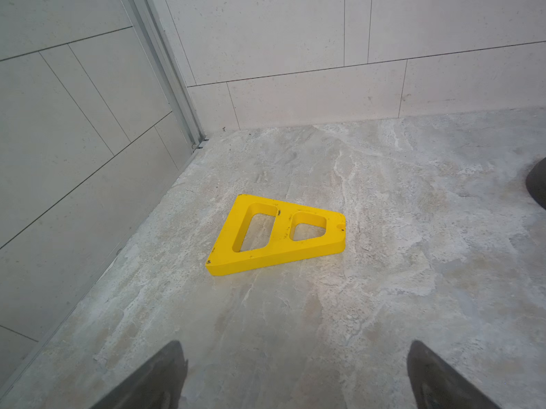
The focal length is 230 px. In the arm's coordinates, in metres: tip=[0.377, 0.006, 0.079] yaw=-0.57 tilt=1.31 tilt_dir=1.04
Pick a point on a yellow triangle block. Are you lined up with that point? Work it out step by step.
Yellow triangle block: pixel (276, 234)
Where the gripper would land if lowered straight down: (313, 395)
Gap right in the picture ≈ -0.027 m
Gap up in the picture ≈ 0.113 m
Picture right, in the arm's axes = (cos(yaw), sin(yaw)) = (cos(-0.57), sin(-0.57)) = (0.842, -0.540)
Picture up, in the arm's axes = (-sin(yaw), cos(yaw)) = (0.540, 0.842)
Move = gap right · picture right + gap up · picture up = -0.027 · (0.842, -0.540) + 0.113 · (0.540, 0.842) = (0.038, 0.110) m
Goal = tip + move = (0.377, 0.006) + (0.038, 0.110) = (0.415, 0.116) m
Distance to move = √(0.038² + 0.110²) = 0.116 m
Lined up (within 0.02 m)? 0.116 ≥ 0.02, so no
